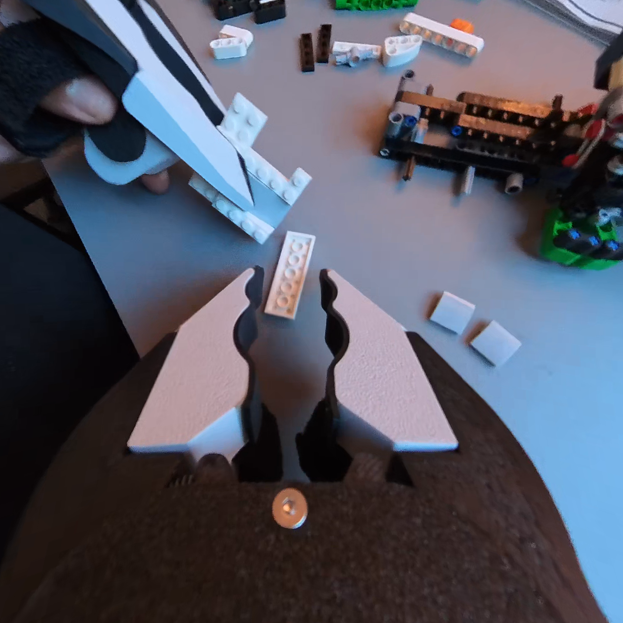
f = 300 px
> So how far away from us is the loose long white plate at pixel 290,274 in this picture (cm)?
Somewhere near 16.2 centimetres.
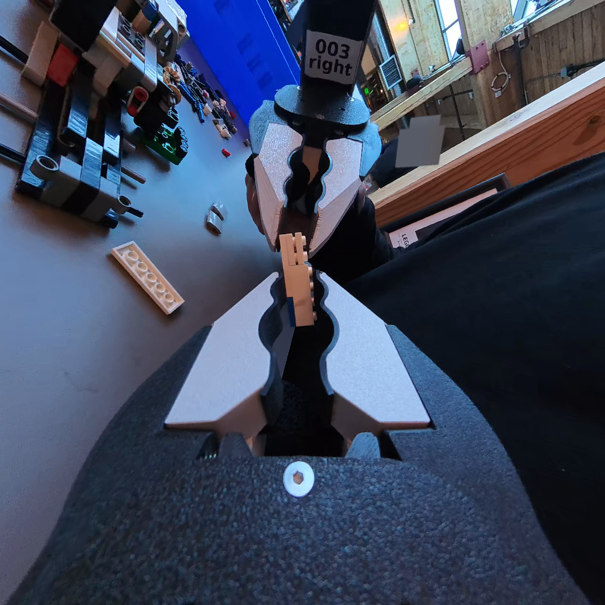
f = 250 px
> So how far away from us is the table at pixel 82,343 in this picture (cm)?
Somewhere near 12.0 centimetres.
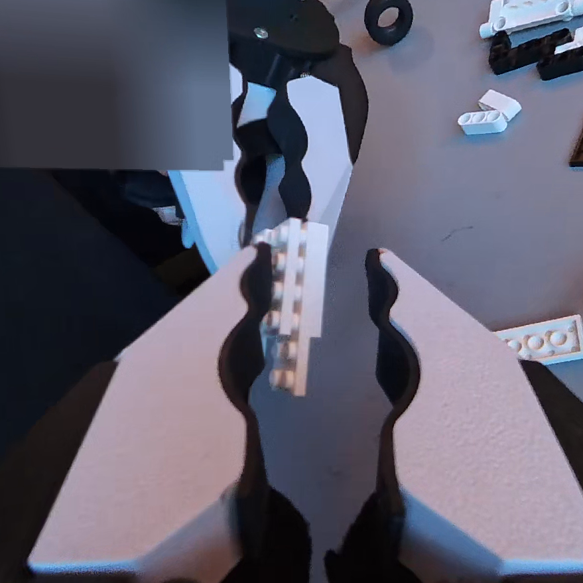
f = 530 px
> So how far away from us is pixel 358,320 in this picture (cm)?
Somewhere near 25.9 centimetres.
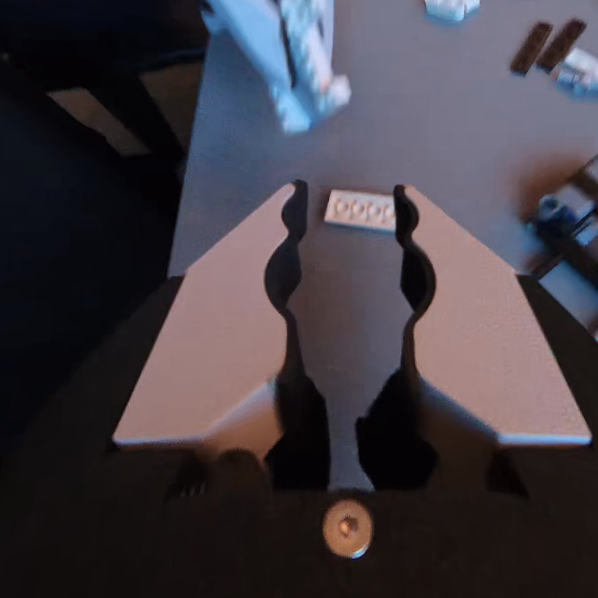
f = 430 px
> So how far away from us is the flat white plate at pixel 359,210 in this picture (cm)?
Somewhere near 20.0 centimetres.
